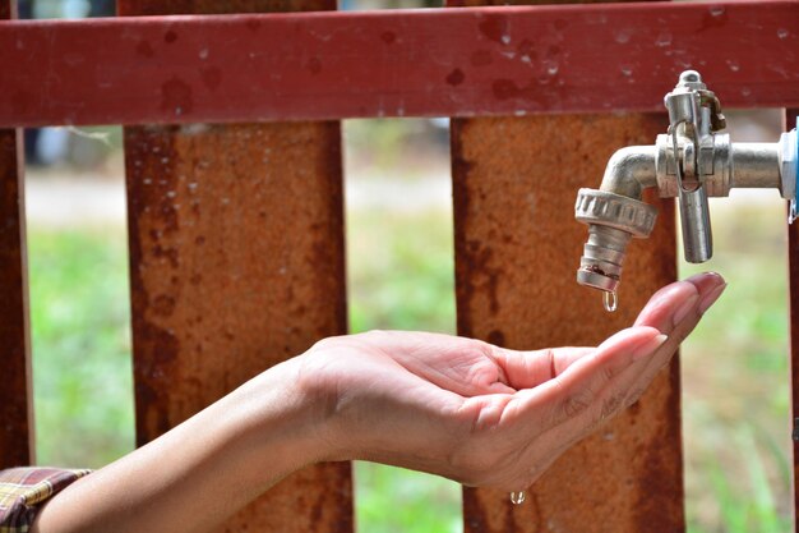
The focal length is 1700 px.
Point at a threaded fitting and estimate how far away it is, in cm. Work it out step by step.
Position in the image: (609, 234)
Opposite edges: (595, 288), (619, 194)
Span in the image = √((619 − 595)² + (288 − 194)²) = 97 px
Physical span ≈ 3.8 cm
Distance = focal length × physical span / span in the image = 1700 × 3.8 / 97 = 66.6 cm
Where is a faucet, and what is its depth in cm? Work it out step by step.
Position in the image: (679, 178)
Opposite edges: (577, 270), (794, 129)
Span in the image = √((794 − 577)² + (270 − 129)²) = 259 px
Physical span ≈ 10.2 cm
Distance = focal length × physical span / span in the image = 1700 × 10.2 / 259 = 66.9 cm
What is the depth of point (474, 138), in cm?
81.4
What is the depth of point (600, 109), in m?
0.793
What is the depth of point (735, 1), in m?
0.785
